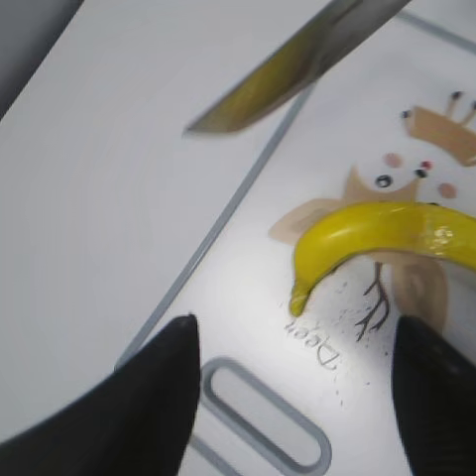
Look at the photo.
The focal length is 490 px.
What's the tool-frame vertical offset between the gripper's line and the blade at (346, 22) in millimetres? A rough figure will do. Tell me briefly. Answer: Shift 86 mm up to line up.
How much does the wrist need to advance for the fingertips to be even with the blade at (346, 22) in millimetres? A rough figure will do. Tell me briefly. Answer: 311 mm forward.
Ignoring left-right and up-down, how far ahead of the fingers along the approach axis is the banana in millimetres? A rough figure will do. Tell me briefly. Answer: About 195 mm.
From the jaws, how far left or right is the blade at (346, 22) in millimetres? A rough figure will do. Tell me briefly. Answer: Maybe 43 mm to the right.
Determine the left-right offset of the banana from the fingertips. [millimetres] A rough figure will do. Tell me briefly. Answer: Should be 92 mm to the right.
